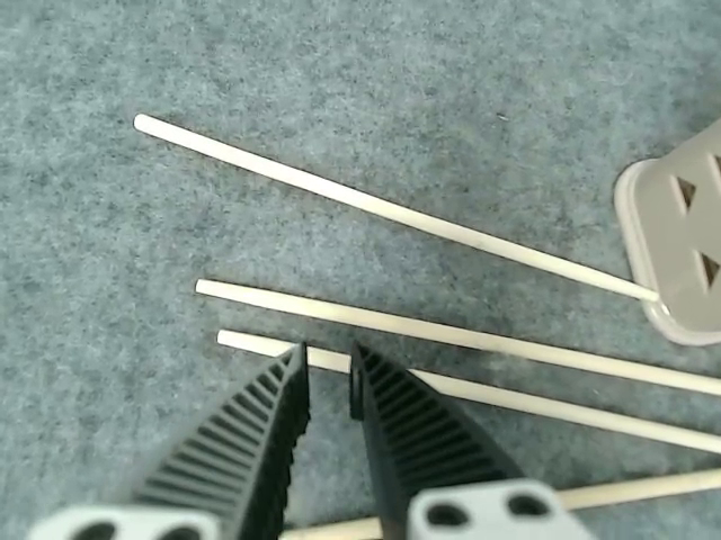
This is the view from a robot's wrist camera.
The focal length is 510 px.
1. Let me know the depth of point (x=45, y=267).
0.157 metres
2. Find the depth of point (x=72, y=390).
0.150 metres
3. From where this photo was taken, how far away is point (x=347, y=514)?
0.147 metres
